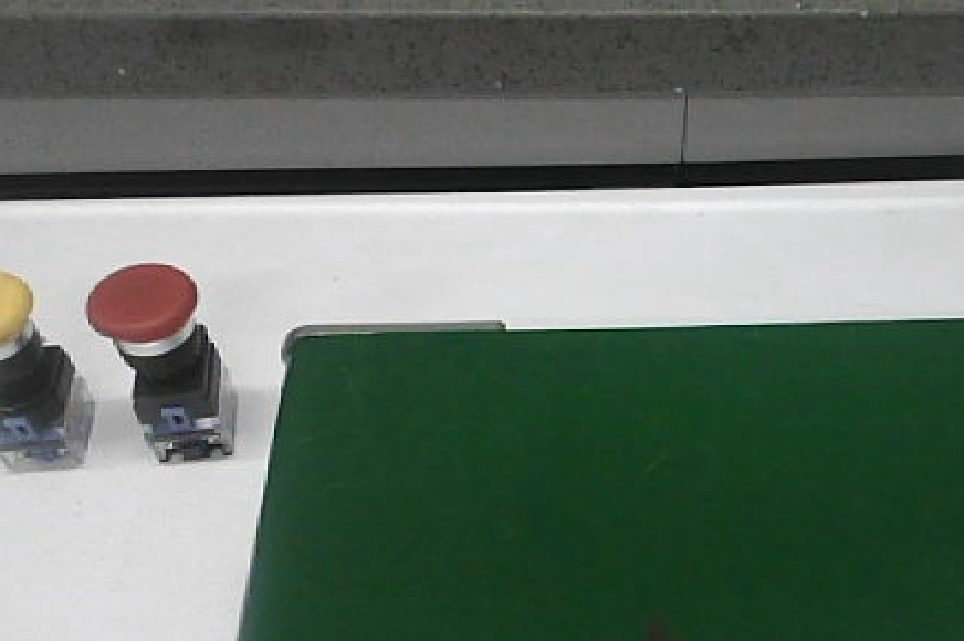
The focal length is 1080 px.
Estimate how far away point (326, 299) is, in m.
0.507
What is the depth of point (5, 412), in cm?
41.3
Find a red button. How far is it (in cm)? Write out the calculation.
Pixel: (140, 303)
Edge pixels: (87, 302), (195, 302)
Size in pixels = 195 - 87 = 108 px
Physical size ≈ 3.7 cm
Depth = focal length · physical size / size in pixels = 1080 · 3.7 / 108 = 37.0 cm
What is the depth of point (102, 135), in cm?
52.7
